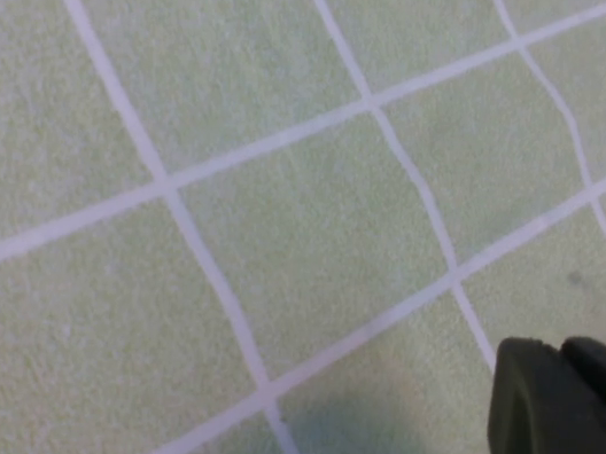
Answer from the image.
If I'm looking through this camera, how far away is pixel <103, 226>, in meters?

0.109 m.

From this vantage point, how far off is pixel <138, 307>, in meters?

0.108 m.

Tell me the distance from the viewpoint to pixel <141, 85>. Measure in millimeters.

119 mm.

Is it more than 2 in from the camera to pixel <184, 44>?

Yes.

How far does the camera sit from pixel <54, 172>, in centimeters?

10.8 cm.

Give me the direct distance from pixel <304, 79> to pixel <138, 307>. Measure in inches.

2.2 in.

